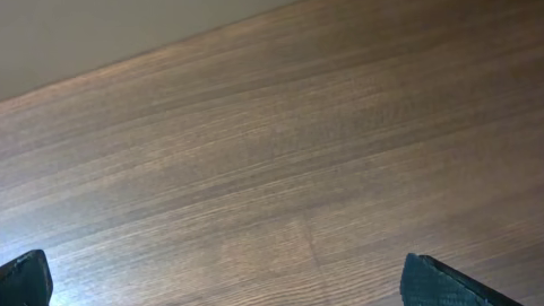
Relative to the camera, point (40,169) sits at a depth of 438mm.
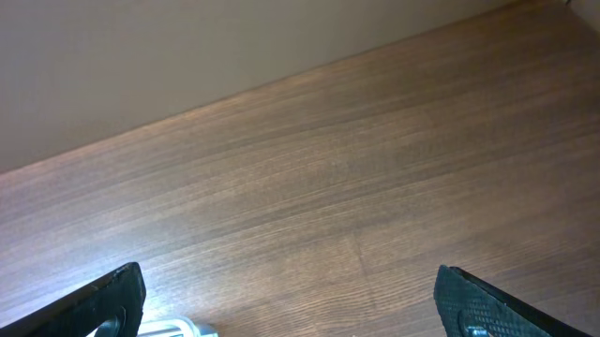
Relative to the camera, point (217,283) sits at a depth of 393mm.
